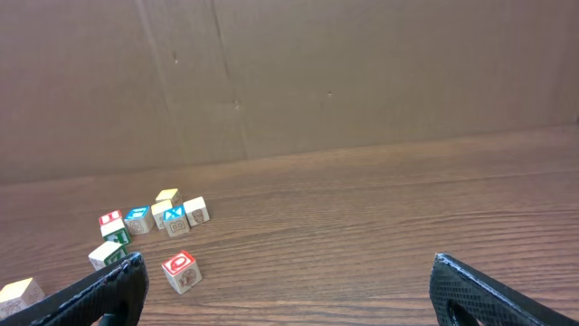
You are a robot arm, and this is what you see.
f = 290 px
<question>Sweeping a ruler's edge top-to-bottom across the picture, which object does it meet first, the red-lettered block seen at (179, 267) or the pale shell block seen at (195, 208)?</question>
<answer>the pale shell block</answer>
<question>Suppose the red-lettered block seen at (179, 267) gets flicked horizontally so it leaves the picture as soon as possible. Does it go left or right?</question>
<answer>left</answer>
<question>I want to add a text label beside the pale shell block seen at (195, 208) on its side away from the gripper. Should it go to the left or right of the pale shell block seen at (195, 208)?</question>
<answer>left</answer>
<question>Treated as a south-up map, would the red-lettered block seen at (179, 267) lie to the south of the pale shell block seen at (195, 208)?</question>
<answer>no</answer>
